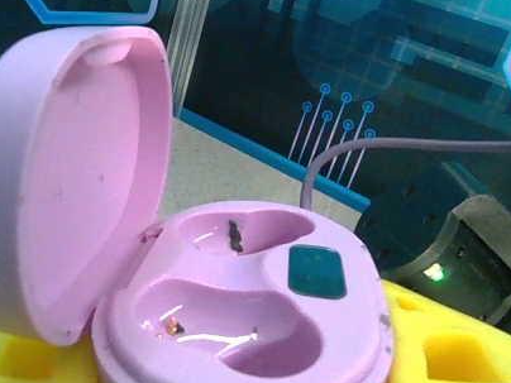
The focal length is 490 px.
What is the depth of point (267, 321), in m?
0.066
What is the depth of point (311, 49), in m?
0.779
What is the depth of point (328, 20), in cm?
75.6
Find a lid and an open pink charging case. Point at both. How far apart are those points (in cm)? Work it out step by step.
Lid: at (68, 177), depth ≈ 6.9 cm
Open pink charging case: at (246, 335), depth ≈ 6.6 cm
Difference across the image ≈ 3.3 cm
Depth difference = 6.9 − 6.6 = 0.3 cm
Total distance = √(difference across the image² + depth difference²) = √(3.3² + 0.3²) = 3.3 cm
